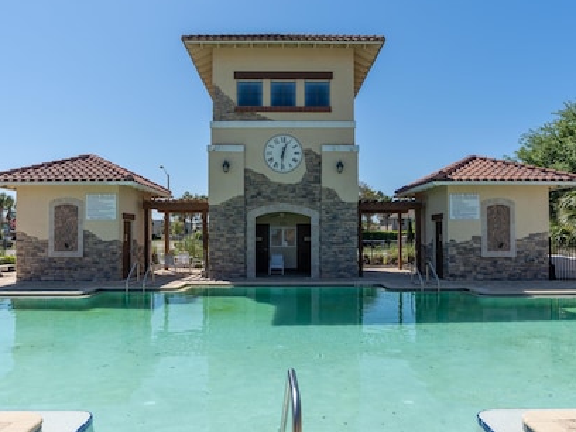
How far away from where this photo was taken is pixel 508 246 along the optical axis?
17.7m

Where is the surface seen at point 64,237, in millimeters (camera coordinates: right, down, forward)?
(-8143, 784, 17582)

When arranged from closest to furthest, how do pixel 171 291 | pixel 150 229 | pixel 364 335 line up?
pixel 364 335, pixel 171 291, pixel 150 229

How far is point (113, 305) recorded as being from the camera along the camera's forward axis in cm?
1349

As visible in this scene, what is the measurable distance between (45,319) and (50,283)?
6.07 metres

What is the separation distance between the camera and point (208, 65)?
19225mm

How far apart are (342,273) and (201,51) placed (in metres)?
9.88

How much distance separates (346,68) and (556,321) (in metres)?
11.2

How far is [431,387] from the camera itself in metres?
6.75

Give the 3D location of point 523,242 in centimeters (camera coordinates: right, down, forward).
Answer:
(870, 95, 1776)

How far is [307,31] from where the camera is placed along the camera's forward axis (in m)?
18.1

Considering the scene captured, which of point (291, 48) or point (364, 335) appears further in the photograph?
point (291, 48)

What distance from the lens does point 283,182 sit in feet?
59.3

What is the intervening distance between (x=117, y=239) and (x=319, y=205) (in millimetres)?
7473

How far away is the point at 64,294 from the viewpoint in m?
14.4

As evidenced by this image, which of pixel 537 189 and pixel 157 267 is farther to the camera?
pixel 157 267

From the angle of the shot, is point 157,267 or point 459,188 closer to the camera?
point 459,188

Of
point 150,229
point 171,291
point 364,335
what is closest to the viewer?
point 364,335

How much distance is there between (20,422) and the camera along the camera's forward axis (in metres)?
4.46

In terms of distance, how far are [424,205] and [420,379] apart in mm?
14018

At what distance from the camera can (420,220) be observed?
20951 millimetres

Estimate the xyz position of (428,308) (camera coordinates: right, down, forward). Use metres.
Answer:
(3.79, 2.48, 12.96)

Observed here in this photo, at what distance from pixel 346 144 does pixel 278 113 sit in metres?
2.79
